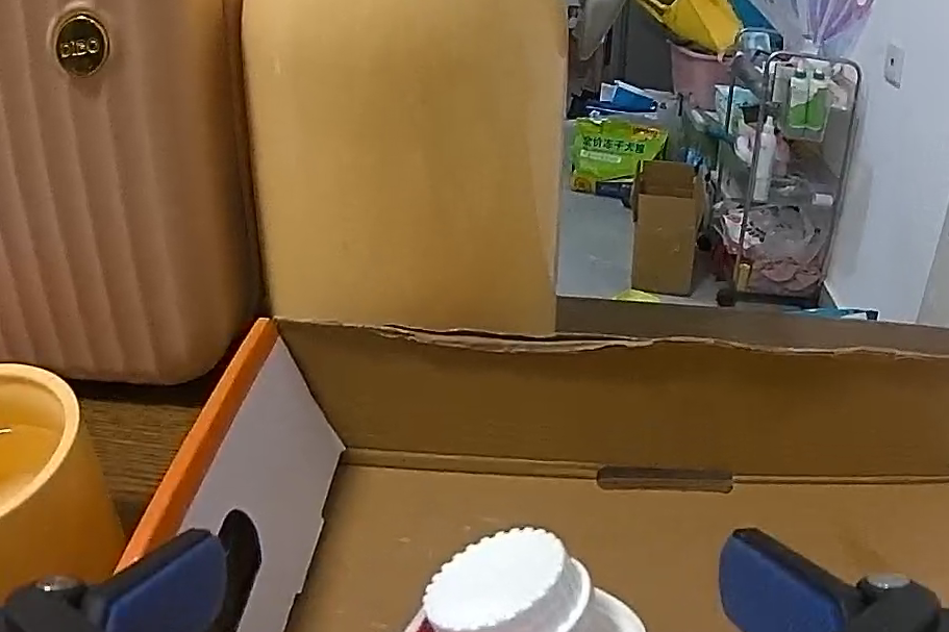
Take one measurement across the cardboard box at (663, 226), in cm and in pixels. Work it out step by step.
Physical size ≈ 16.8 cm
Edges: (635, 224), (698, 230)
Size in pixels = √((698 - 635)² + (230 - 224)²) = 63 px
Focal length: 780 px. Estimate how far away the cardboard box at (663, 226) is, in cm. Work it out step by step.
Depth = focal length × physical size / size in pixels = 780 × 16.8 / 63 = 208.0 cm
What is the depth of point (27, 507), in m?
0.198
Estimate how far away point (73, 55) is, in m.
0.265
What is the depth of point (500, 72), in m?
0.287
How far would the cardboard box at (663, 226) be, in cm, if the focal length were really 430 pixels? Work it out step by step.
Depth = focal length × physical size / size in pixels = 430 × 16.8 / 63 = 114.7 cm
